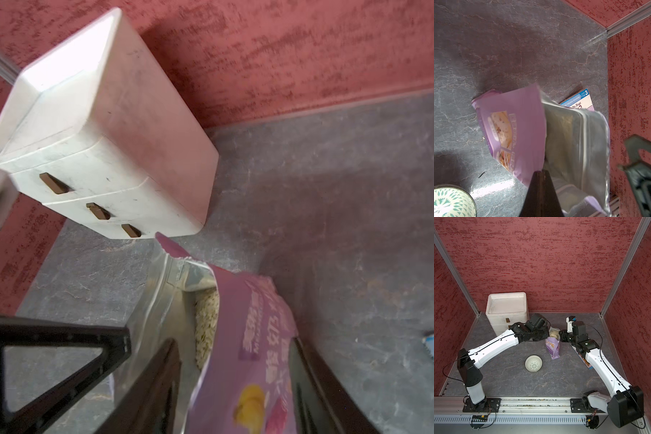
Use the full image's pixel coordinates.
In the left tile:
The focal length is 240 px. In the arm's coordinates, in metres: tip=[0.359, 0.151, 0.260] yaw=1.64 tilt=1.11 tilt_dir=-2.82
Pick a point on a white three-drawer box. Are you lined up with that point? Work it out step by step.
White three-drawer box: at (115, 150)
Going straight down, the gripper lands at: (329, 375)
Gap right in the picture: about -0.175 m
Gap up in the picture: about 0.213 m
Picture right, in the arm's axes = (cos(yaw), sin(yaw)) = (cos(1.64), sin(1.64)) = (-0.069, 0.998)
Picture up, in the arm's axes = (-sin(yaw), cos(yaw)) = (-0.998, -0.069)
Move = gap right * picture right + gap up * picture up = -0.175 * (-0.069, 0.998) + 0.213 * (-0.998, -0.069) = (-0.200, -0.189) m
Target = tip + move = (0.359, 0.151) + (-0.200, -0.189) = (0.159, -0.038) m
Length of the move = sqrt((-0.200)^2 + (-0.189)^2) = 0.275 m
Lined up (within 0.02 m)? 0.275 >= 0.02, so no
